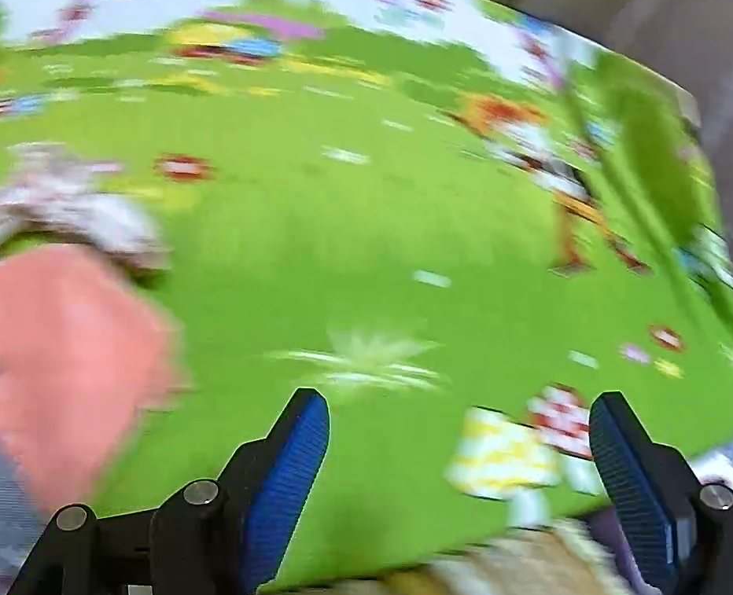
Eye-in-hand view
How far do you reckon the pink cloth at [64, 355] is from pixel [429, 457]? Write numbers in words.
nineteen centimetres
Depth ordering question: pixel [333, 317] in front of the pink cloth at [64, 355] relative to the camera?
nope
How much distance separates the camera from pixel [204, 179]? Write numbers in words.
thirty-two centimetres
